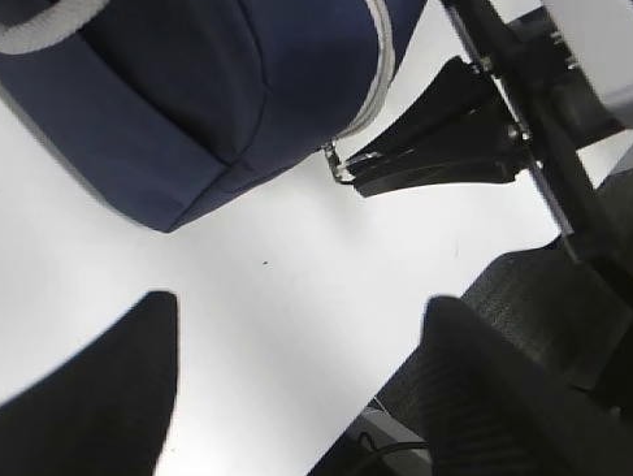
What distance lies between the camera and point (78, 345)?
0.311 m

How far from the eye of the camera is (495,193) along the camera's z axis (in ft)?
1.392

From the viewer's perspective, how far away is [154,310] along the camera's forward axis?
10.5 cm

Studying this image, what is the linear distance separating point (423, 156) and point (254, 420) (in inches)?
6.52

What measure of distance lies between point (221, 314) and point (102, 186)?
3.58 inches

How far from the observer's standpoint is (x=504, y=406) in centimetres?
8.4

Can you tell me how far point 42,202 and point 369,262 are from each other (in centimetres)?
18.3

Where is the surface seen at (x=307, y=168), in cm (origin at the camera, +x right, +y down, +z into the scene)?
(-0.5, -4.1, 37.4)

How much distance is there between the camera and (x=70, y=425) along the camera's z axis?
73mm

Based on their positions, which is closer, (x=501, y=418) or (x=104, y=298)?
(x=501, y=418)

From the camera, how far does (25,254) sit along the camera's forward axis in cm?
30.8

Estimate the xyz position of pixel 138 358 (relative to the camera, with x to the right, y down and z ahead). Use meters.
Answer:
(-0.025, 0.017, 0.092)

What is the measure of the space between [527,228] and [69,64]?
1.007ft

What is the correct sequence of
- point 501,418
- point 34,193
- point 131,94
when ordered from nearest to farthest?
1. point 501,418
2. point 131,94
3. point 34,193

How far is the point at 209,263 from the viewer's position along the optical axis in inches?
13.49

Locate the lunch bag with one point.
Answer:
(204, 40)

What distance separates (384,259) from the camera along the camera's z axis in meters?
0.384
